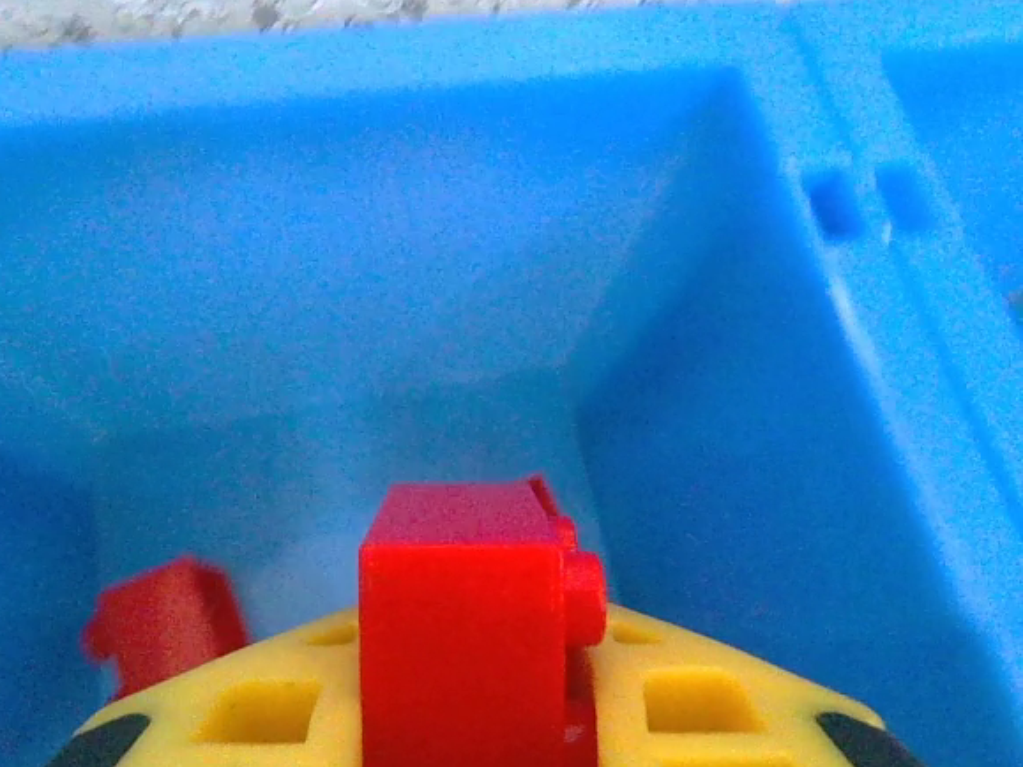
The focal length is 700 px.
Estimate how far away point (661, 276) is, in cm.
13.8
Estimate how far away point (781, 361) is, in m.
0.107
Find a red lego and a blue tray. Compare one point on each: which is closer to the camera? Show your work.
Red lego: at (483, 601), depth ≈ 6.2 cm
Blue tray: at (223, 285), depth ≈ 13.2 cm
Depths: 6.2 < 13.2
Closer to the camera: red lego
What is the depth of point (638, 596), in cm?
16.6
